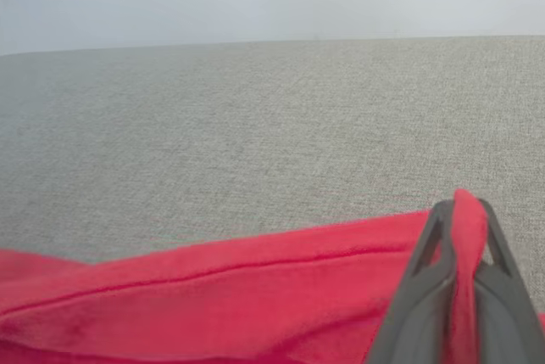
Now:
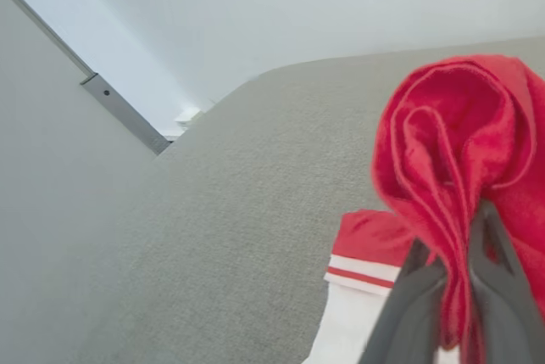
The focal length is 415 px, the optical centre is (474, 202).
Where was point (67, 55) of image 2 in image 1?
out of view
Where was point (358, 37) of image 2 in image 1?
[86, 24]
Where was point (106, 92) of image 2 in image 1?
out of view
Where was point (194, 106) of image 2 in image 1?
out of view
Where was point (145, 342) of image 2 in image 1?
out of view
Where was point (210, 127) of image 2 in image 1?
out of view
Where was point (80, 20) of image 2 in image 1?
out of view
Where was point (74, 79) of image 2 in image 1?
out of view
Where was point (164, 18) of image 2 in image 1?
out of view
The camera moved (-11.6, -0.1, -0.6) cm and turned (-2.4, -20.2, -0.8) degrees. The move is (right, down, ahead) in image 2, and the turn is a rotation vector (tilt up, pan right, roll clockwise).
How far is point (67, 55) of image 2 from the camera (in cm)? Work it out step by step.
Same point in image 1: out of view, so can't triangulate
Estimated depth ≈ 101.4 cm
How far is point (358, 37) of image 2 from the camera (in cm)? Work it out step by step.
Same point in image 1: (86, 24)
Lens distortion: too large to triangulate
Estimated depth ≈ 69.2 cm
